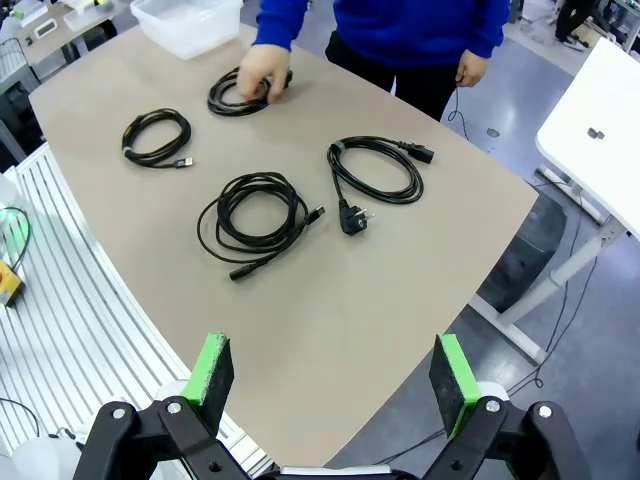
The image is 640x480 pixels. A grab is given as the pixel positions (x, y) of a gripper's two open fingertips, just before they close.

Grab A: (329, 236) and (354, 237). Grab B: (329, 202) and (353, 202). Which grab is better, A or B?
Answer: B

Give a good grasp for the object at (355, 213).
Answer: [[332, 205], [354, 203]]

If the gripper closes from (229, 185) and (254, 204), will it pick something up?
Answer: Yes

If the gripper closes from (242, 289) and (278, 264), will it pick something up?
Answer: No

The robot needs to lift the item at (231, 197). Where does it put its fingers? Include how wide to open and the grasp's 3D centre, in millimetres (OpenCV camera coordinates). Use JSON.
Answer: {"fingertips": [[214, 233], [240, 225]], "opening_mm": 40, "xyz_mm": [-135, -27, 520]}

